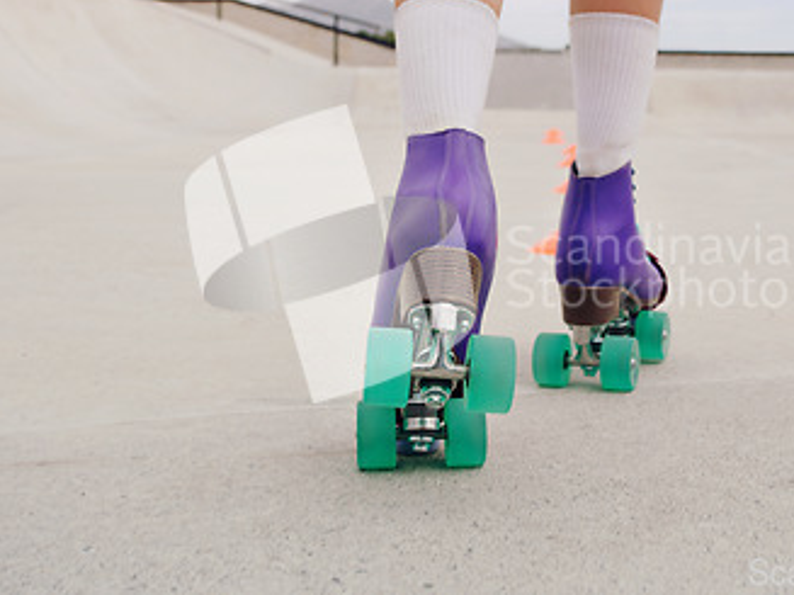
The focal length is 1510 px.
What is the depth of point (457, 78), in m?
1.295
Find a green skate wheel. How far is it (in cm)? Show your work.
Position in the image: (387, 367)
Edges: (387, 406), (389, 329)
Span in pixels = √((389 − 387)² + (406 − 329)²) = 77 px
Real span ≈ 5.8 cm
Depth = focal length × real span ÷ span in pixels = 1510 × 5.8 ÷ 77 = 113.7 cm
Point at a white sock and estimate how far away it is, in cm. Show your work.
Position in the image: (610, 86)
Edges: (603, 173), (617, 13)
Span in pixels = √((617 − 603)² + (173 − 13)²) = 161 px
Real span ≈ 16.7 cm
Depth = focal length × real span ÷ span in pixels = 1510 × 16.7 ÷ 161 = 156.6 cm
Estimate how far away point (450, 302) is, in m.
1.193
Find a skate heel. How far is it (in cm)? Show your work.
Position in the image: (440, 280)
Edges: (399, 287), (479, 273)
Span in pixels = √((479 − 399)² + (287 − 273)²) = 81 px
Real span ≈ 6.5 cm
Depth = focal length × real span ÷ span in pixels = 1510 × 6.5 ÷ 81 = 121.2 cm
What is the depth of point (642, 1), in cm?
154.4
